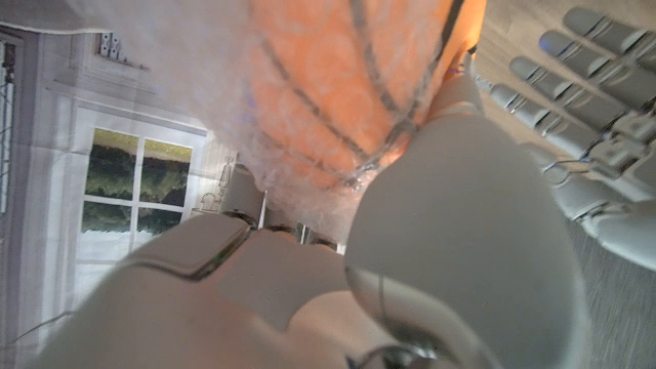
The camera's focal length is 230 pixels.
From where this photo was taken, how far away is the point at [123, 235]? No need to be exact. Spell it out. four hundred sixty-four millimetres
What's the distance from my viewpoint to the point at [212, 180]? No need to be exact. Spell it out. four hundred ninety-nine millimetres
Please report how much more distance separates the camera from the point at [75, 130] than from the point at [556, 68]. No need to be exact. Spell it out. two hundred fifteen millimetres
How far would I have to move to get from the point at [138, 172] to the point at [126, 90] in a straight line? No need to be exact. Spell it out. one hundred forty-three millimetres
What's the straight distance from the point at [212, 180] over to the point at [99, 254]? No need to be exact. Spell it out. two hundred fifty millimetres
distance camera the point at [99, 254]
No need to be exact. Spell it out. four hundred fifty-seven millimetres
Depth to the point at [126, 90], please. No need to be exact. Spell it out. four hundred thirty-one millimetres
